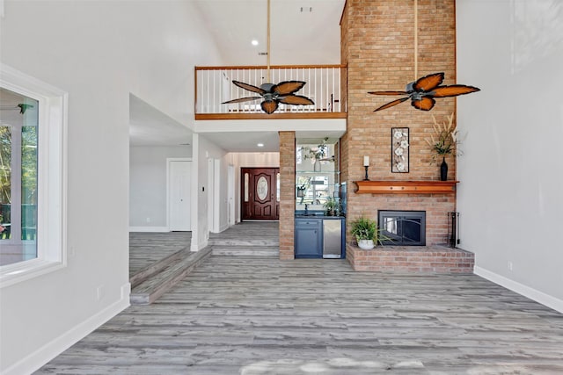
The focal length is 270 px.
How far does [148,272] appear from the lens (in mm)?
3932

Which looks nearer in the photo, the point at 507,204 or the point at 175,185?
the point at 507,204

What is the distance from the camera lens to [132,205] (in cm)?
739

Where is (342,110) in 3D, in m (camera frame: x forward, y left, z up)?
(5.55, -1.24, 1.57)

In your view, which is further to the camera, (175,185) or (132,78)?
(175,185)

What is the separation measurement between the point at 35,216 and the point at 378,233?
4900 millimetres

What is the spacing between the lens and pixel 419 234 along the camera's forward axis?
5.16 m

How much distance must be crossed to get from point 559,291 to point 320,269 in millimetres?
3022

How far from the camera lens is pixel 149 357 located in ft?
7.49

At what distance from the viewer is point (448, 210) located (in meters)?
5.12

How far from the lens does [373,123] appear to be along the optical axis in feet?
17.0

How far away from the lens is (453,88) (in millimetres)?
3068

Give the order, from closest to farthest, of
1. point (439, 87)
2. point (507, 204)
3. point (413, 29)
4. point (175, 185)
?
point (439, 87)
point (507, 204)
point (413, 29)
point (175, 185)

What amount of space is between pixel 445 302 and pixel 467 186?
231cm

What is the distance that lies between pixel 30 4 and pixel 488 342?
185 inches

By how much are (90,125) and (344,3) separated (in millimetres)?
5196

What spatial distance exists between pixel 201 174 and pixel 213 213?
6.33ft

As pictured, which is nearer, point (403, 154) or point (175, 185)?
point (403, 154)

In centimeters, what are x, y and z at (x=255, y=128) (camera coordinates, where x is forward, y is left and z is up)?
(541, 51, 116)

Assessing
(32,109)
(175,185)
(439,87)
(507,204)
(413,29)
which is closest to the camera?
(32,109)

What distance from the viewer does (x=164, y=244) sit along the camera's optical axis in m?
5.68

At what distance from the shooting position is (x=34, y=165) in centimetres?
228

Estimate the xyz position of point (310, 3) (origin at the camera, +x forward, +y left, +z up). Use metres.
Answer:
(5.46, -0.57, 3.68)
